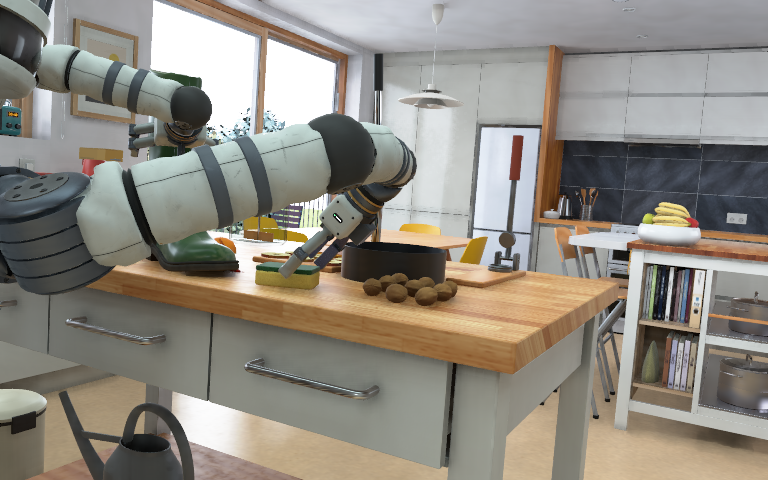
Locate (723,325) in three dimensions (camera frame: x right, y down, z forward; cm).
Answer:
(163.7, 41.2, 311.8)

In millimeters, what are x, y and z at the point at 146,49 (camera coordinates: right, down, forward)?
(-1454, -1166, 3960)

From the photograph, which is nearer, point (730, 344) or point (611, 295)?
point (611, 295)

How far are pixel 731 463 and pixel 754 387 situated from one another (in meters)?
0.359

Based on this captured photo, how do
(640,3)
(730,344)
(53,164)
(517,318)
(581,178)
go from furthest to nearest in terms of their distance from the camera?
1. (581,178)
2. (640,3)
3. (53,164)
4. (730,344)
5. (517,318)

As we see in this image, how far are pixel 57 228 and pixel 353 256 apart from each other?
2.125 ft

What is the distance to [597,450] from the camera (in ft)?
9.261

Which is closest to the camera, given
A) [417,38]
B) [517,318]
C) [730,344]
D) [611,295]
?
[517,318]

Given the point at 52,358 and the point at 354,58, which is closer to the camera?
the point at 52,358

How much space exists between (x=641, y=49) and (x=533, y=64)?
89.2 cm

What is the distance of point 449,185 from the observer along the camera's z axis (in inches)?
237.71

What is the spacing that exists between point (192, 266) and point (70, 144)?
2.907 m

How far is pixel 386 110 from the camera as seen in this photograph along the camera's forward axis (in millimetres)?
6327

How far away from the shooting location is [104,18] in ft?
12.087

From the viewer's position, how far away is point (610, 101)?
556.5 cm

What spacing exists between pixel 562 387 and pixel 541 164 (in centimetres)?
439.5

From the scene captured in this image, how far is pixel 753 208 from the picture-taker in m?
5.378

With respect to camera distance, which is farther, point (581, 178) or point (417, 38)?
point (581, 178)

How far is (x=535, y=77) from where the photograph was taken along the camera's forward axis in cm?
561.6

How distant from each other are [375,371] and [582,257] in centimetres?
304.9

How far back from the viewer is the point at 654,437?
3.032 metres

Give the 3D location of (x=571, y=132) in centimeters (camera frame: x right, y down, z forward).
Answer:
(166.1, -95.2, 573.1)

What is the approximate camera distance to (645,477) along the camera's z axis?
8.454 feet
